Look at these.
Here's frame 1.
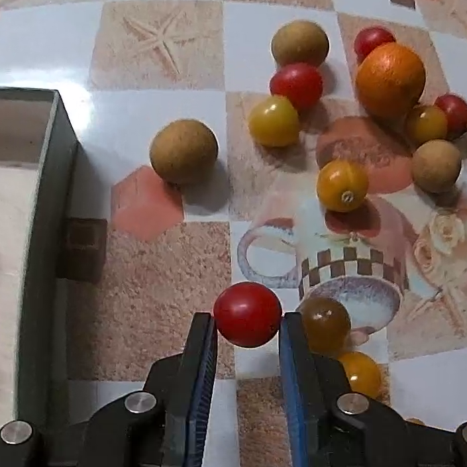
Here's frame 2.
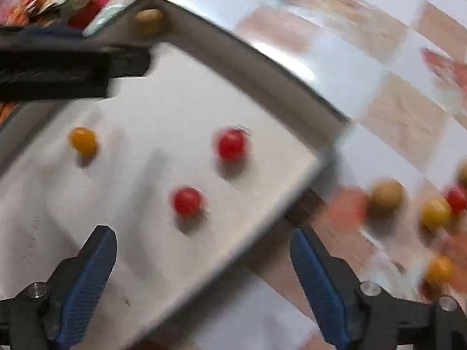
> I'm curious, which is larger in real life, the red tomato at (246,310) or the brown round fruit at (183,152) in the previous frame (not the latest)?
brown round fruit
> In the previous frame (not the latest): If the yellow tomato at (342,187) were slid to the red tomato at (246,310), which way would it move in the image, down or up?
down
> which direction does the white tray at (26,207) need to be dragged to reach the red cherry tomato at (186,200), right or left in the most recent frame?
right
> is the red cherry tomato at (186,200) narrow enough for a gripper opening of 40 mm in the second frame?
yes
